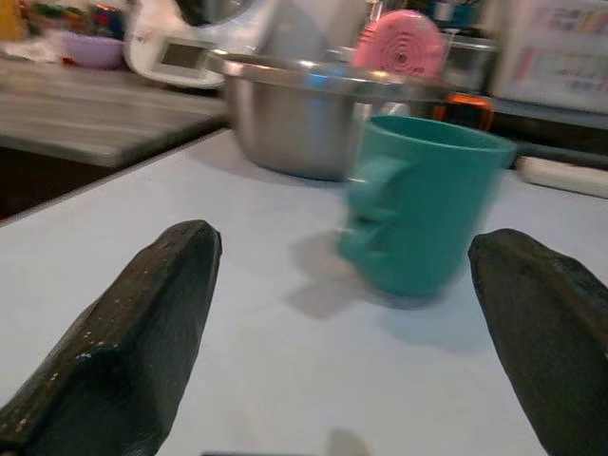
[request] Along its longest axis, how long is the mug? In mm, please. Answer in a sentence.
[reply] At its longest, the mug measures roughly 114 mm.
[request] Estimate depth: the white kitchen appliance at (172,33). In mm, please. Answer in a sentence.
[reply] From the viewpoint of this photo, the white kitchen appliance at (172,33) is 784 mm away.
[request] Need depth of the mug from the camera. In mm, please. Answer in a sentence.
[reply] The depth of the mug is 189 mm.
